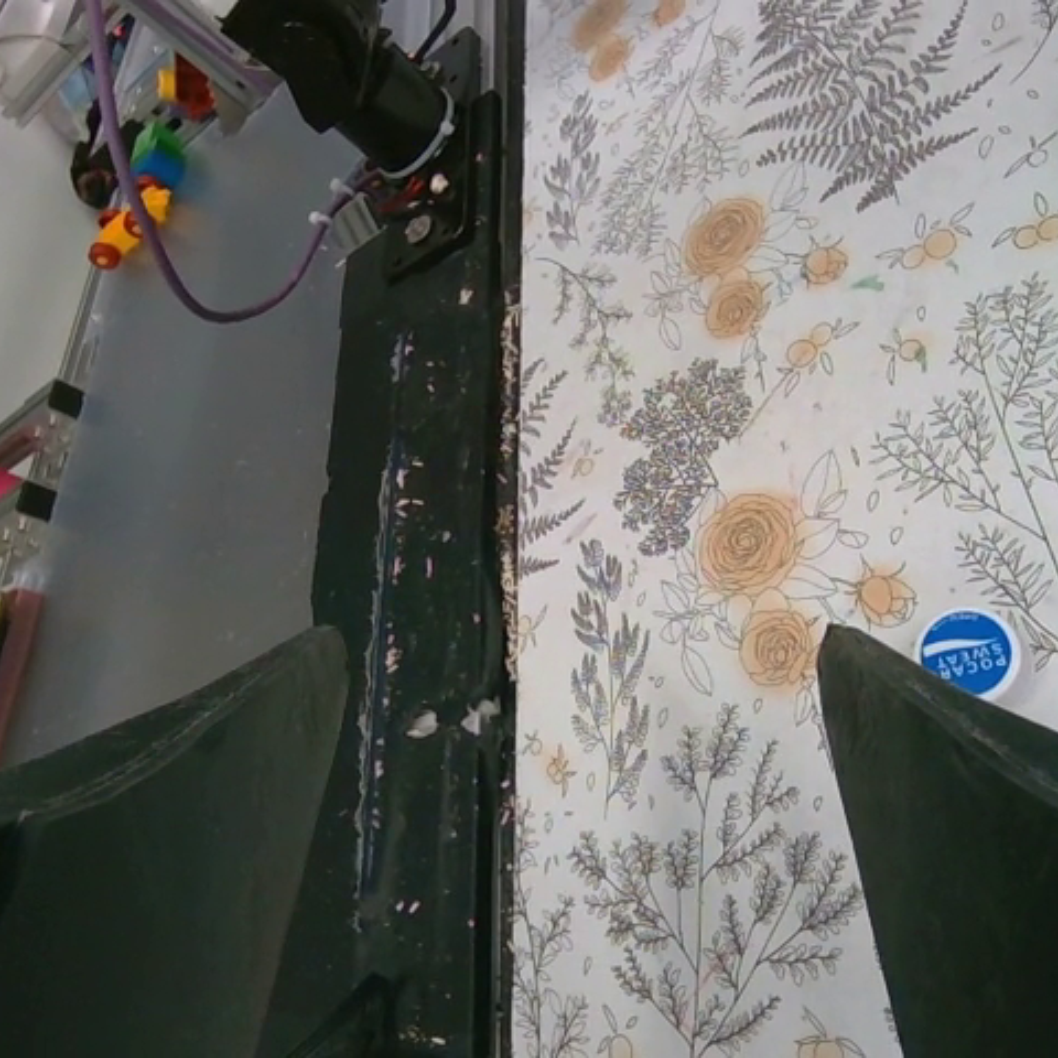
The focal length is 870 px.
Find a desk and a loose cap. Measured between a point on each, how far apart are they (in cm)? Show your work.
Desk: pixel (765, 331), depth ≈ 34.3 cm
Loose cap: pixel (966, 655), depth ≈ 24.0 cm
Offset in the image plane ≈ 12.0 cm
Depth offset = 34.3 - 24.0 = 10.3 cm
Straight-line distance = sqrt(offset in the image plane^2 + depth offset^2) = sqrt(12.0^2 + 10.3^2) = 15.8 cm
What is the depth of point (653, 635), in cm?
32.3
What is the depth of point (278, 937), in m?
0.121
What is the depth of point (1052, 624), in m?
0.243
